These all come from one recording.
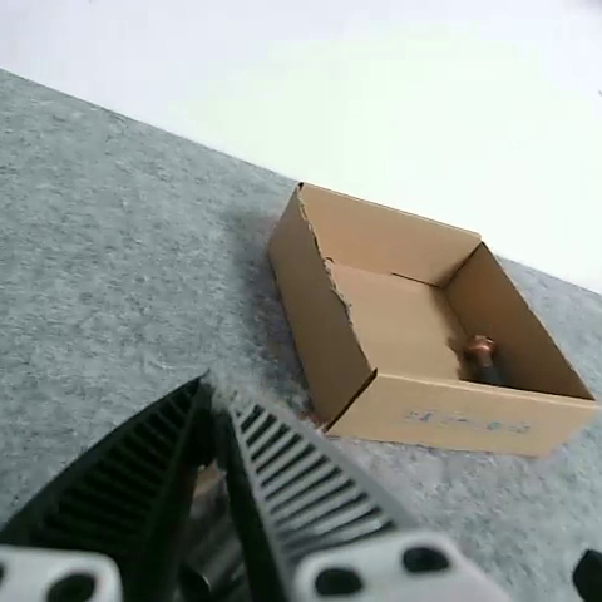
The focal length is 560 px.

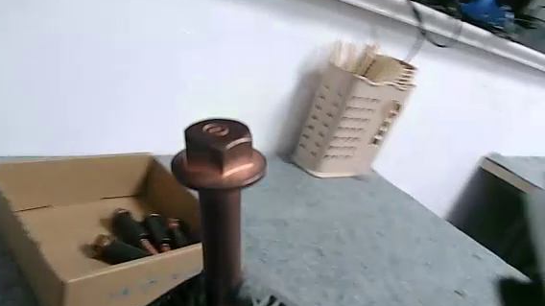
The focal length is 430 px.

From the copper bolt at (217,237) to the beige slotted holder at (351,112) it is 56.1 cm.
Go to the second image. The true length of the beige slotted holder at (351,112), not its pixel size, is 20.1 cm.
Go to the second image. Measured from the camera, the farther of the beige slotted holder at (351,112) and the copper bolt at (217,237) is the beige slotted holder.
